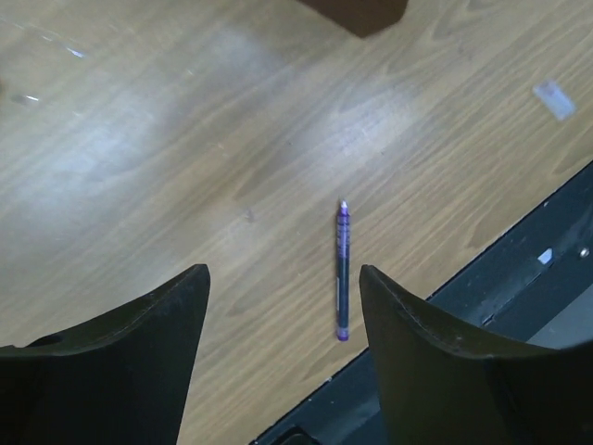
The direct distance between the thin purple pen at <342, 269> and pixel <383, 23> works out to 18 cm.
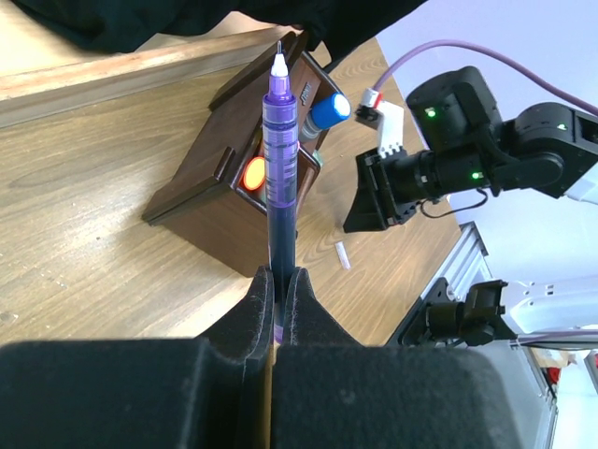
The direct distance between pixel <190, 19> and the pen at <280, 159> works out to 38 cm.
